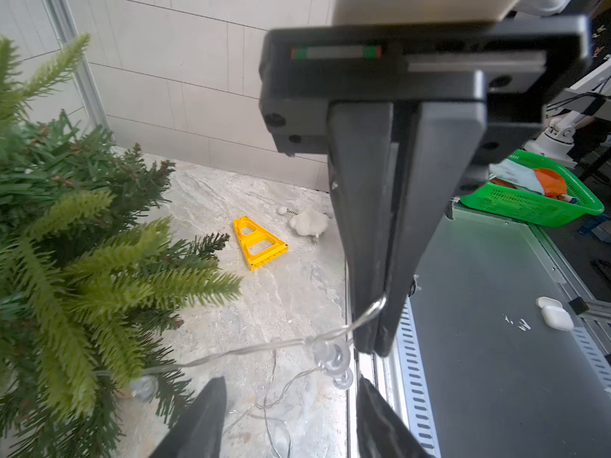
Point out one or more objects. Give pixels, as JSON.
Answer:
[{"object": "taut wire", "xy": [252, 348]}]

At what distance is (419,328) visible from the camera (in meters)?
0.478

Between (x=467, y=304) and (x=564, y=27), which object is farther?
(x=467, y=304)

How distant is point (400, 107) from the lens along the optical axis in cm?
8.8

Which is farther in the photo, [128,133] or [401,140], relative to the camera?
[128,133]

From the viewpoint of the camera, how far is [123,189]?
0.183 meters

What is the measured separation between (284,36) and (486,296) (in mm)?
641

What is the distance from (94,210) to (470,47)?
17.8cm

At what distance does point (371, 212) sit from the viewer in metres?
0.091

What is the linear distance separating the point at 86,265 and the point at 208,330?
0.295m

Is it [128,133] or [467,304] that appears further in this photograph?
[128,133]

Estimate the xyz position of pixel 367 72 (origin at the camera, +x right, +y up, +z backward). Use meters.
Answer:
(0.020, 0.049, -0.089)

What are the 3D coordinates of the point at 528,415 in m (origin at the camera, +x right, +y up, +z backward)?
(0.352, -0.277, -0.414)

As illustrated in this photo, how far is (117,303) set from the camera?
137mm

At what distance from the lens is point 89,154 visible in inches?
6.57

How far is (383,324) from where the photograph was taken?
0.096 metres

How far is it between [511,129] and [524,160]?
3.462 feet

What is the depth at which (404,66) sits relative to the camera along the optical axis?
88 mm
